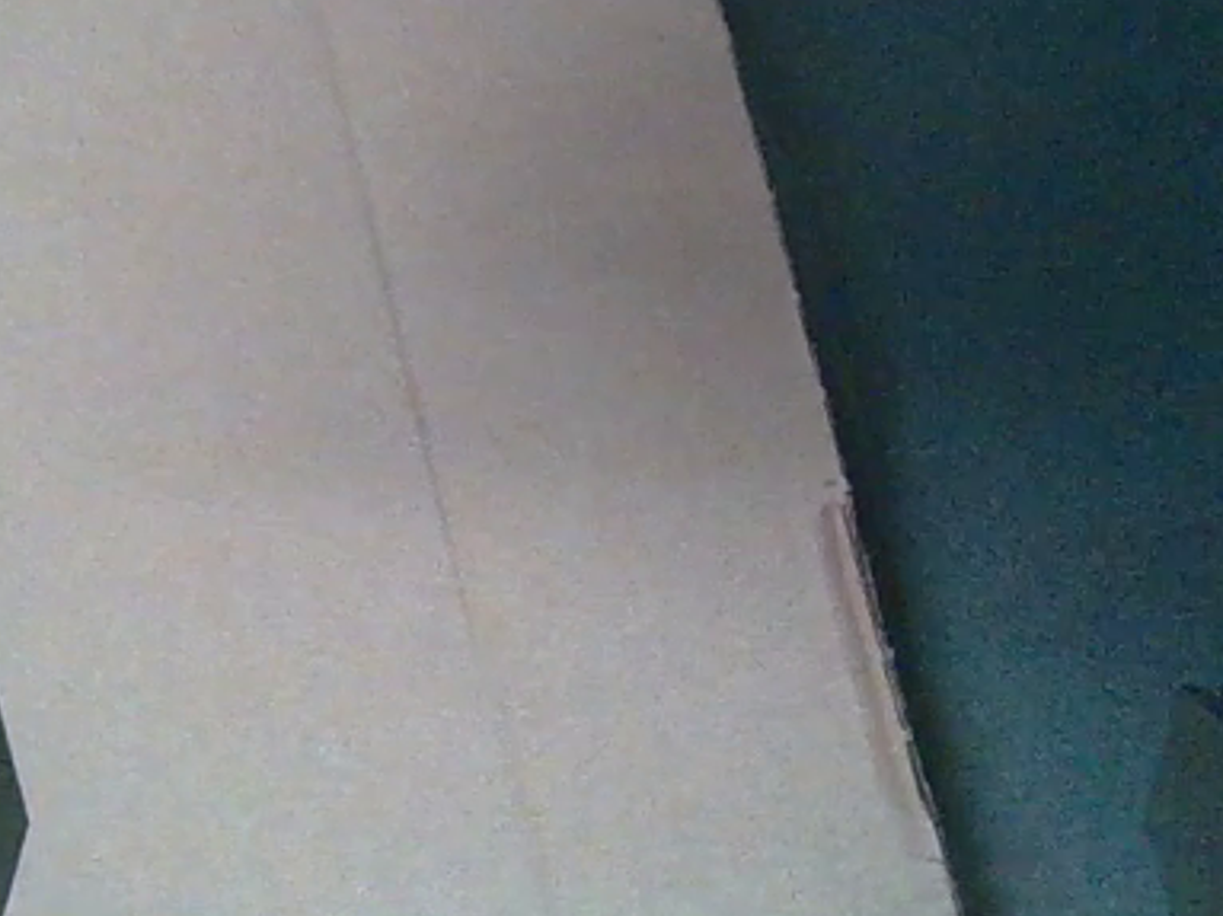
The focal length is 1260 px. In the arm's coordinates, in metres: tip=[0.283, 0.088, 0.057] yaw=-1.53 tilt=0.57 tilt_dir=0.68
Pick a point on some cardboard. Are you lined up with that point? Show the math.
Cardboard: pixel (231, 304)
Going straight down, the gripper lands at: (739, 610)
Gap right in the picture ≈ -0.068 m
Gap up in the picture ≈ 0.035 m
Picture right, in the arm's axes = (cos(yaw), sin(yaw)) = (cos(-1.53), sin(-1.53)) = (0.041, -0.999)
Picture up, in the arm's axes = (-sin(yaw), cos(yaw)) = (0.999, 0.041)
Move = gap right · picture right + gap up · picture up = -0.068 · (0.041, -0.999) + 0.035 · (0.999, 0.041) = (0.032, 0.069) m
New position = tip + move = (0.283, 0.088) + (0.032, 0.069) = (0.315, 0.157) m
Distance to move = √(0.032² + 0.069²) = 0.076 m
Lined up (within 0.02 m)? 0.076 ≥ 0.02, so no
